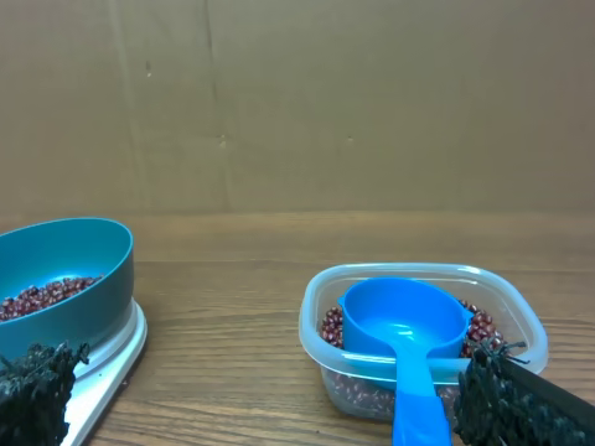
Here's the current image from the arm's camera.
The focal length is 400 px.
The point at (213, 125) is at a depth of 604 mm.
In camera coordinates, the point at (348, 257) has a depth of 507 mm.
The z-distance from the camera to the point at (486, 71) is 541 mm.
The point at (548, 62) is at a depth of 531 mm.
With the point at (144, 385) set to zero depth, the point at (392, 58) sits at 215 mm.
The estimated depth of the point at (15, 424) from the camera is 73 mm.
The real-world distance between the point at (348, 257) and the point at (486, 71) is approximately 306 mm.
